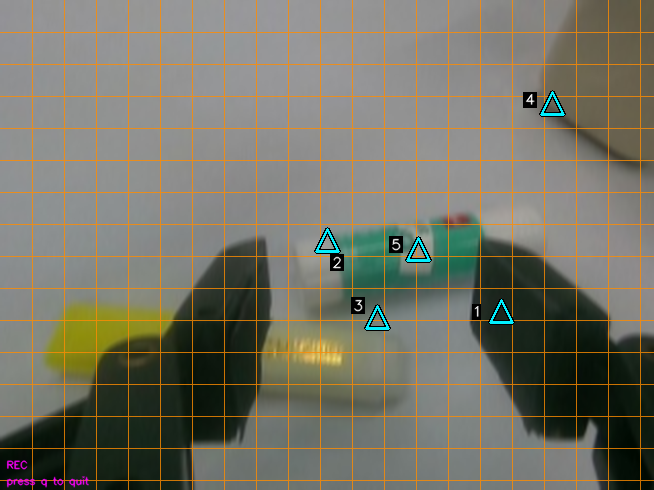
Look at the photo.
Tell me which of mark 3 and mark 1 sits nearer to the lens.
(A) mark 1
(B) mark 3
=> (A)
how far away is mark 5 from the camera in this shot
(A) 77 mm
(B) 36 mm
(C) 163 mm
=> (C)
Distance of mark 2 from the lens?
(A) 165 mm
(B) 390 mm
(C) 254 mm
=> (A)
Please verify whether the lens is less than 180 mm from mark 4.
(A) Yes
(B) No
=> (B)
